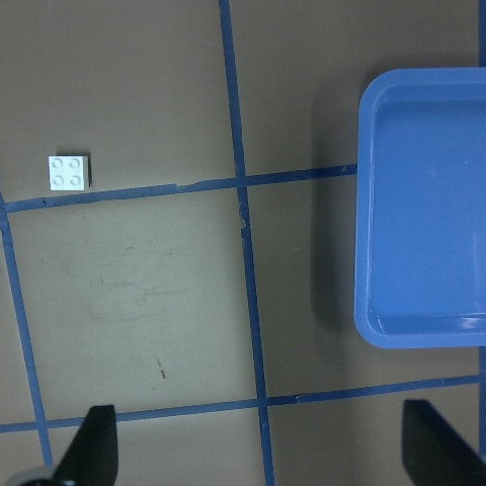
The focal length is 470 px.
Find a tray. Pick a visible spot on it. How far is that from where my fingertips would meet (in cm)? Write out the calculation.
Where the fingertips would meet: pixel (255, 413), depth ~ 16.0 cm
Tray: pixel (450, 194), depth ~ 46.7 cm
Ahead = object depth - fingertip depth = 46.7 - 16.0 = 30.7 cm
Right of the fingertips ~ 21.7 cm
Down from the fingertips ~ -10.7 cm
Straight-line distance = sqrt(ahead**2 + right**2 + down**2) = sqrt(30.7**2 + 21.7**2 + (-10.7)**2) = 39.1 cm
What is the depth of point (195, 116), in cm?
45.1
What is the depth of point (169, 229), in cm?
47.1
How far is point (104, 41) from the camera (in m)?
0.437
